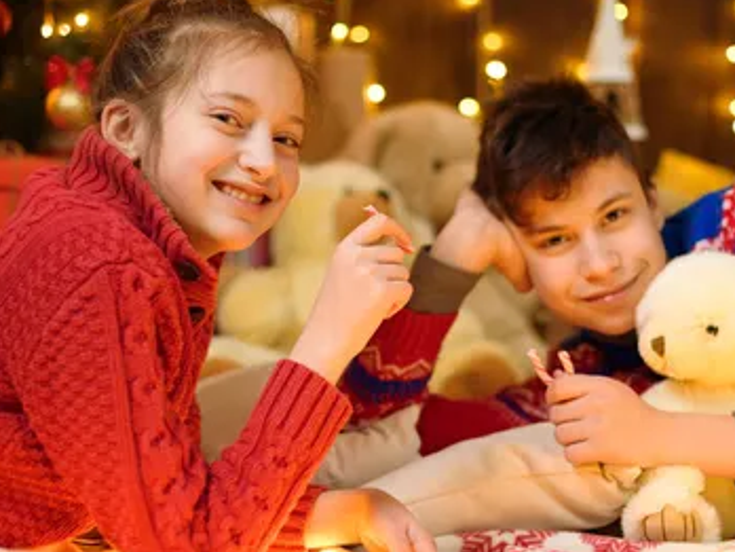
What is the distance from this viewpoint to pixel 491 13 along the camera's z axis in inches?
124

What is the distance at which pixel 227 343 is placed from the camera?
2292mm

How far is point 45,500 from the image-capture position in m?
1.32

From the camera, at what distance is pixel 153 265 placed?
123 centimetres

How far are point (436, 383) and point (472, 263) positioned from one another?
432mm

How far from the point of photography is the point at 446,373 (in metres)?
2.22

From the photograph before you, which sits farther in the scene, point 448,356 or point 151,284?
point 448,356

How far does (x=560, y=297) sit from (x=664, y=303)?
0.20m

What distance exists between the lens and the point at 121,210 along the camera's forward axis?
1.32 meters

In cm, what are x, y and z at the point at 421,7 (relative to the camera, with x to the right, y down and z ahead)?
(12, -61, 315)

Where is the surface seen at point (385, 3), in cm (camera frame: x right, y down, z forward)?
(4, -61, 314)

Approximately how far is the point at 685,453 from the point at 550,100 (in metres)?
0.53

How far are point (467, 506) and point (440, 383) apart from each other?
0.61 m

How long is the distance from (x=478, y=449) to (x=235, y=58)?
569mm

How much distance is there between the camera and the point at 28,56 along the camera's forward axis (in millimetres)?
2543

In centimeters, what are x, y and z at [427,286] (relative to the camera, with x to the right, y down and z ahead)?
(8, 1, 186)

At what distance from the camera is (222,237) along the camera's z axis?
139 centimetres

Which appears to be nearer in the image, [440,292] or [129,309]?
[129,309]

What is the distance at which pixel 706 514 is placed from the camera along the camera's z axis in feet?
5.09

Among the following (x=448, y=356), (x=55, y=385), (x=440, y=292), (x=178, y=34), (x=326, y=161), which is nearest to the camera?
(x=55, y=385)

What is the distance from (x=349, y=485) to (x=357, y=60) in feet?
4.14

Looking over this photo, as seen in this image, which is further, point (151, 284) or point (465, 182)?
point (465, 182)

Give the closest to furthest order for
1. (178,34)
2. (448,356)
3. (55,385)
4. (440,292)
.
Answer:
1. (55,385)
2. (178,34)
3. (440,292)
4. (448,356)
